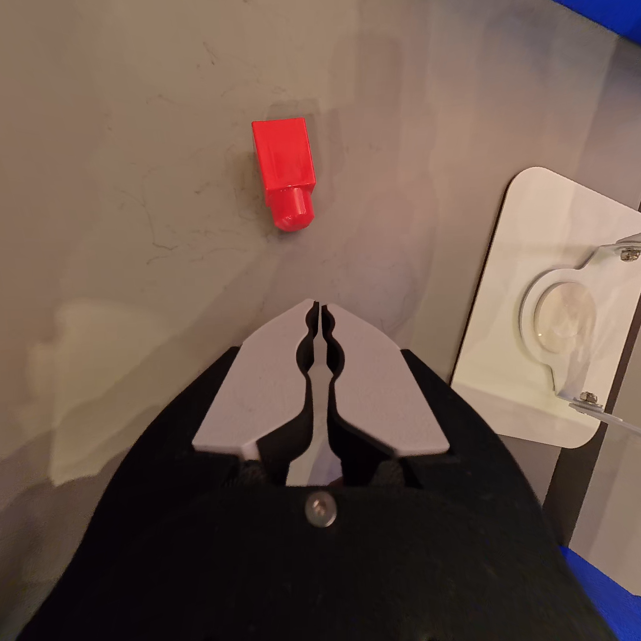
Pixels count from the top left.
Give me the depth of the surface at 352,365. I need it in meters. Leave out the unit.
0.089
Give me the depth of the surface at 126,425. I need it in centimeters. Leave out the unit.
18.3
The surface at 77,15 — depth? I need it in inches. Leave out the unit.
6.2
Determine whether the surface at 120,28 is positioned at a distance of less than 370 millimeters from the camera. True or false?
true
